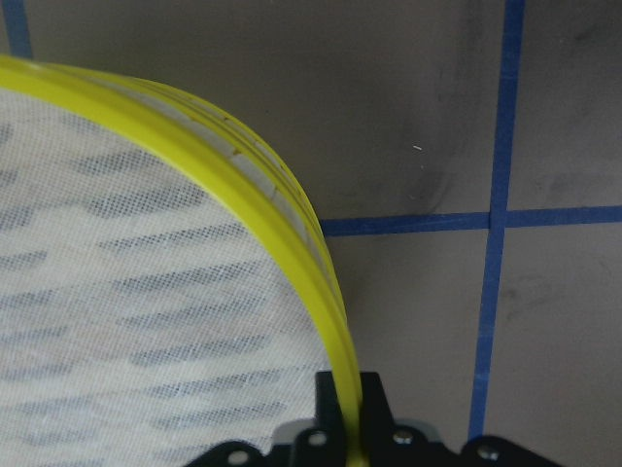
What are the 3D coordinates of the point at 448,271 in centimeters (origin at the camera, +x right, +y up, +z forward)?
(7.6, -2.4, 26.1)

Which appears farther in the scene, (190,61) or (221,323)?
(190,61)

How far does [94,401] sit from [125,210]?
2.98 inches

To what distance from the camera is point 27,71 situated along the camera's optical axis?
4.16 inches

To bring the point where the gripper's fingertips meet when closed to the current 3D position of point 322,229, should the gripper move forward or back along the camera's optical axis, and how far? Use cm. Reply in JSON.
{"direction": "forward", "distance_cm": 8.9}

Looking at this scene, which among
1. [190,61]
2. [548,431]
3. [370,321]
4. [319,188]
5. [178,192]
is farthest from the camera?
[548,431]

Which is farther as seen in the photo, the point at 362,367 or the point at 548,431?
the point at 548,431

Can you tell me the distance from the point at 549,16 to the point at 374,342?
19.9 cm

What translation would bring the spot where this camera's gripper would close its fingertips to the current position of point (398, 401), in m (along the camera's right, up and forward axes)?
(0.041, -0.048, 0.125)

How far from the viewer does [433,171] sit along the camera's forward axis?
0.797 feet

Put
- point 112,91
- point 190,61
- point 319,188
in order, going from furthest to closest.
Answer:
point 319,188 → point 190,61 → point 112,91

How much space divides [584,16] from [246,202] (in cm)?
21.5

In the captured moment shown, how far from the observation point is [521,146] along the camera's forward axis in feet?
0.793

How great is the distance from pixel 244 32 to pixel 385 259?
0.140 m

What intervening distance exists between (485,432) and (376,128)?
0.212 metres

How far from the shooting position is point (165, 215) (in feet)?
0.474

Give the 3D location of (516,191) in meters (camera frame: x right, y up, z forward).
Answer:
(0.111, 0.022, 0.249)

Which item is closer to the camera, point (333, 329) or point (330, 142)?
point (333, 329)

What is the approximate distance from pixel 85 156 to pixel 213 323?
2.68 inches

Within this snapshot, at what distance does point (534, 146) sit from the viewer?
0.242 metres

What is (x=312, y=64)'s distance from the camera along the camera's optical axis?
223 mm

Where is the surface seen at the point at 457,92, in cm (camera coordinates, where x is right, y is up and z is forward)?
(7.2, 7.1, 23.1)

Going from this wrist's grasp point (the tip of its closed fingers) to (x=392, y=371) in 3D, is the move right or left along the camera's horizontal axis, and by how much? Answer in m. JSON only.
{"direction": "right", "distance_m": 0.036}

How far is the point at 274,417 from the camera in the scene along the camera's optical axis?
0.167 meters

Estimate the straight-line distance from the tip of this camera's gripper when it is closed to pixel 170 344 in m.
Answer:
0.066

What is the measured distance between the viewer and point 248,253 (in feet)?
0.482

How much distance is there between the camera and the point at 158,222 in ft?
0.477
